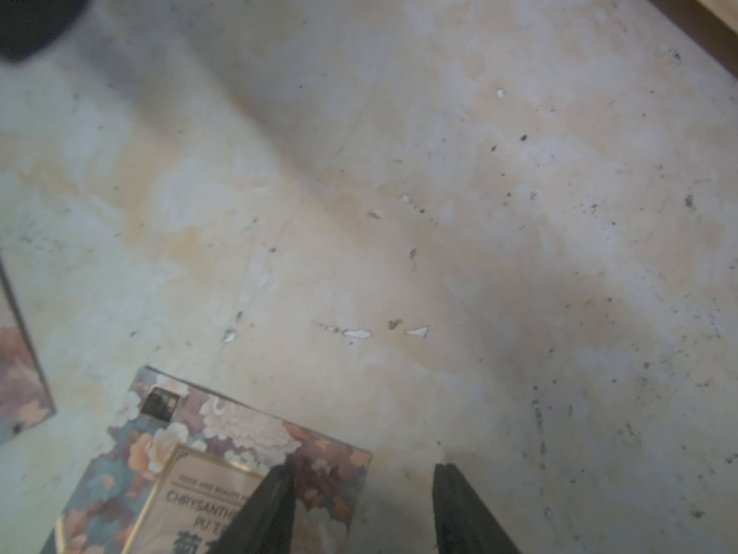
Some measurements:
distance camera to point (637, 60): 148 mm
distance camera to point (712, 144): 141 mm
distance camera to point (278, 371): 100 mm
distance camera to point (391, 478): 96 mm
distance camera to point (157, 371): 97 mm
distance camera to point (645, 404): 110 mm
